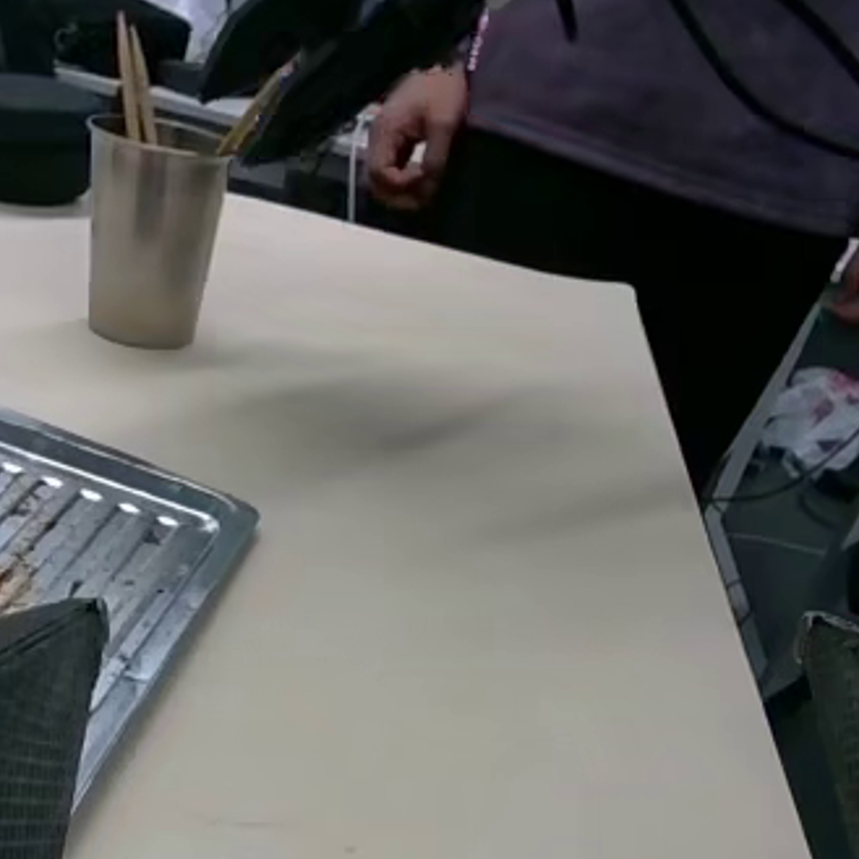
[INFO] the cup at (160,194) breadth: 5.3 cm
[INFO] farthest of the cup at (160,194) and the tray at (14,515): the cup
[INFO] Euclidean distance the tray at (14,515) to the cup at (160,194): 17.6 cm
